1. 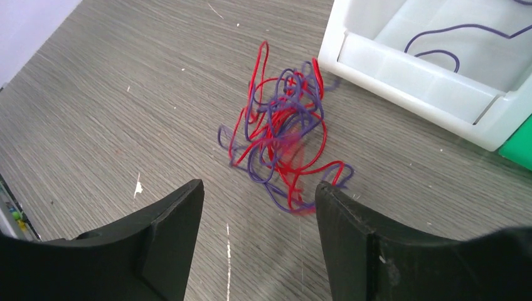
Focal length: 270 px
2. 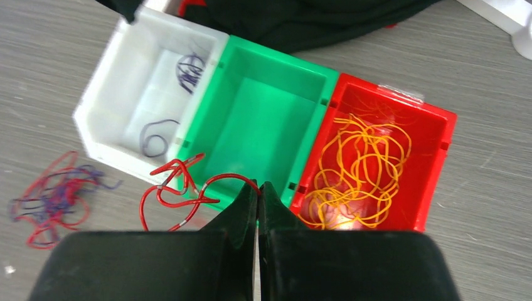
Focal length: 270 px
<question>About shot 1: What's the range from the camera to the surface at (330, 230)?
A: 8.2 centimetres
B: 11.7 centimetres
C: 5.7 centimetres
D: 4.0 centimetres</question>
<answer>B: 11.7 centimetres</answer>
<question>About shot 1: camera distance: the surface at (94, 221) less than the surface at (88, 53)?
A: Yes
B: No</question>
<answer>A: Yes</answer>
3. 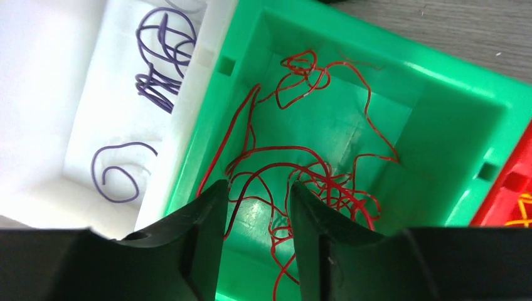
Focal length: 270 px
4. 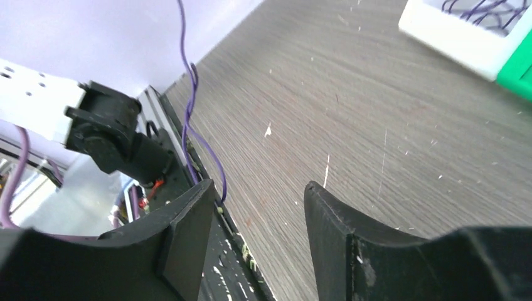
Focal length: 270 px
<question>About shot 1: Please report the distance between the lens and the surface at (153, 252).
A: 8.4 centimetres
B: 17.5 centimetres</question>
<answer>A: 8.4 centimetres</answer>
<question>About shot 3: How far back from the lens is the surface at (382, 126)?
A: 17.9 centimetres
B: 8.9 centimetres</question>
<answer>A: 17.9 centimetres</answer>
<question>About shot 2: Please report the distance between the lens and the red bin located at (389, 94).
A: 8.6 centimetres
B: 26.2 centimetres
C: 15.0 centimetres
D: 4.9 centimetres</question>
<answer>B: 26.2 centimetres</answer>
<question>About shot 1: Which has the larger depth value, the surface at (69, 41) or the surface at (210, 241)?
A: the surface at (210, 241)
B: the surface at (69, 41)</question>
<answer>B: the surface at (69, 41)</answer>
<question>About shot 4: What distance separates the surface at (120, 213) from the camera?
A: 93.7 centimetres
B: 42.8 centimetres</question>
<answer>B: 42.8 centimetres</answer>
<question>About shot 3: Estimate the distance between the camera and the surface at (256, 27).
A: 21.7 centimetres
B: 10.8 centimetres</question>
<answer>B: 10.8 centimetres</answer>
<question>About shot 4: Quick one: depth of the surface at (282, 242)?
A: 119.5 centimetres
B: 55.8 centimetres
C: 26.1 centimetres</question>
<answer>C: 26.1 centimetres</answer>
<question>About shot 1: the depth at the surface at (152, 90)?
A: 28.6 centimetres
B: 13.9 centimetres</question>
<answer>A: 28.6 centimetres</answer>
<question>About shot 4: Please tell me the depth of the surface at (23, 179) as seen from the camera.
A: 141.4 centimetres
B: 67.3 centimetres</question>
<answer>B: 67.3 centimetres</answer>
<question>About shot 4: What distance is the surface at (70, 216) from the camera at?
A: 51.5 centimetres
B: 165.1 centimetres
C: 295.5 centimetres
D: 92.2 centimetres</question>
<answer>A: 51.5 centimetres</answer>
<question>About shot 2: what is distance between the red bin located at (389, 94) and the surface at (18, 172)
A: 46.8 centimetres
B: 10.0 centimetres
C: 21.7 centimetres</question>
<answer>A: 46.8 centimetres</answer>
